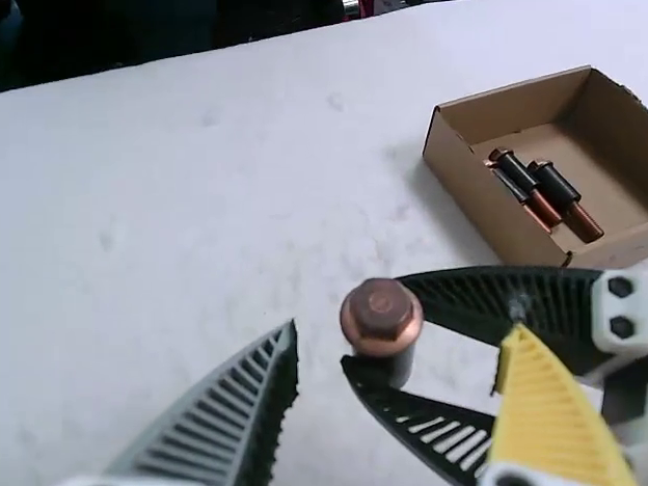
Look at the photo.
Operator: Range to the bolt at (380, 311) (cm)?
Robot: around 11.2 cm
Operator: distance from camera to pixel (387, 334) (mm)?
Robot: around 110 mm
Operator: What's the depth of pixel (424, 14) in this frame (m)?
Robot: around 0.516 m
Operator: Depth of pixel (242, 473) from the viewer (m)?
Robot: around 0.081 m
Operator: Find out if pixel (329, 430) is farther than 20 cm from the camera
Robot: yes
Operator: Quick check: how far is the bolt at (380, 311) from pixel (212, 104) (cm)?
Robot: around 36.4 cm
